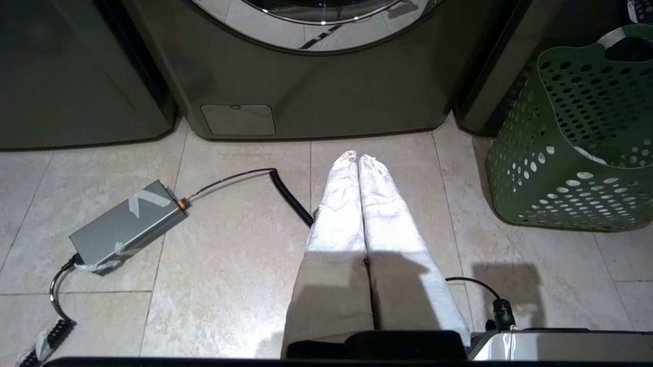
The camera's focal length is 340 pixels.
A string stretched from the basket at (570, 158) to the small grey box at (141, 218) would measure 82 cm.
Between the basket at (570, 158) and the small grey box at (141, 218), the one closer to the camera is the basket.
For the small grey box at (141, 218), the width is 11 cm.
